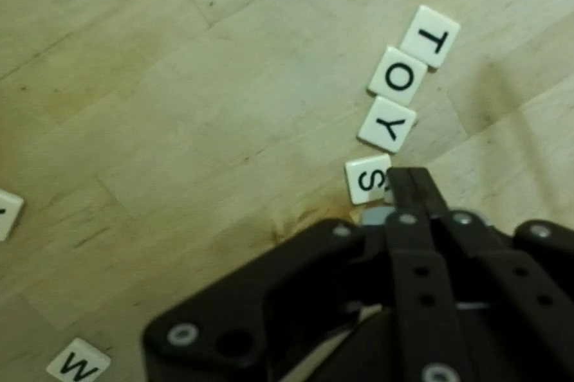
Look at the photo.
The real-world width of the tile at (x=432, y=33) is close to 2 cm.
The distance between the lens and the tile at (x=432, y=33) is 18 cm.
